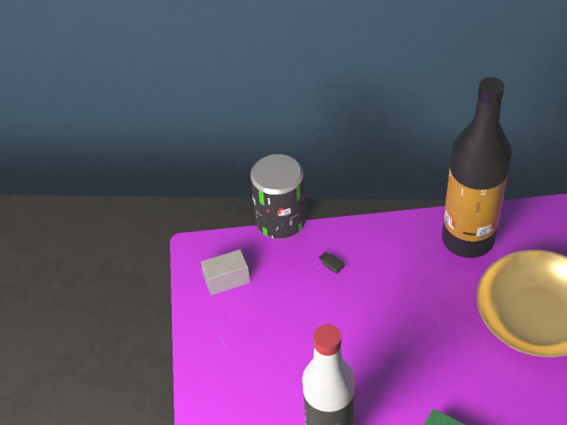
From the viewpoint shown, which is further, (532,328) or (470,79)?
(470,79)

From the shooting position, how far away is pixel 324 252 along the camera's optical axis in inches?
56.44

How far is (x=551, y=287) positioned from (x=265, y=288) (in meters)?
0.394

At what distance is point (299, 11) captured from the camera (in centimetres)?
162.2

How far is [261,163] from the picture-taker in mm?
1408

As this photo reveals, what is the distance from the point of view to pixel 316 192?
1976 millimetres

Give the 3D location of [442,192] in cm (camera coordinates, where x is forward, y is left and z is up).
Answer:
(195.5, -30.9, 3.9)

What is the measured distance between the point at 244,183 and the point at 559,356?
846 mm

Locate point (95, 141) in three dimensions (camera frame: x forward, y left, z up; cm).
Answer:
(189.5, 35.5, 13.4)

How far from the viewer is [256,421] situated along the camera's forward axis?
128.0 cm

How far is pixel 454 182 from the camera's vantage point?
132.8 cm

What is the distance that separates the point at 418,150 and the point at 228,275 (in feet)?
2.017

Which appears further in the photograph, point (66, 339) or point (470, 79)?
point (470, 79)

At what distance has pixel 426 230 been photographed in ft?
4.784

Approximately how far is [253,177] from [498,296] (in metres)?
0.372

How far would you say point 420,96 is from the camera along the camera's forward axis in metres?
1.757
